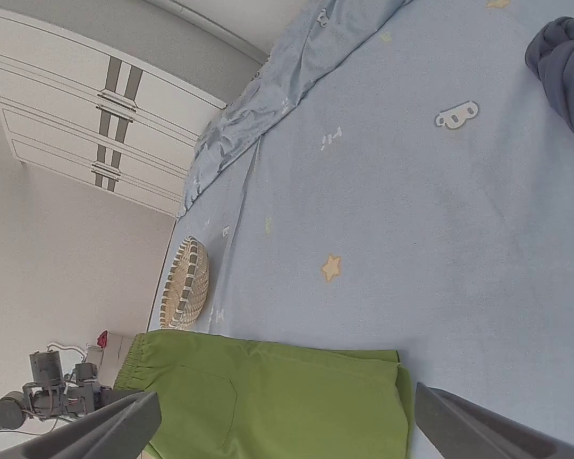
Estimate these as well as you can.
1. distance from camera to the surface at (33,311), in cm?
Approximately 240.7 centimetres.
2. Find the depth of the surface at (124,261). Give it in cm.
Approximately 311.4 centimetres.
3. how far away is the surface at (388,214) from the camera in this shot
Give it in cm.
Approximately 31.0 centimetres.
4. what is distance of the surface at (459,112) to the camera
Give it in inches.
Approximately 10.7 inches.
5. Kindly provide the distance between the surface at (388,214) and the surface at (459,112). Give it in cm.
Approximately 14.4 centimetres.
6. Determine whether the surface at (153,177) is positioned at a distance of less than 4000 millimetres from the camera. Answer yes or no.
Yes.
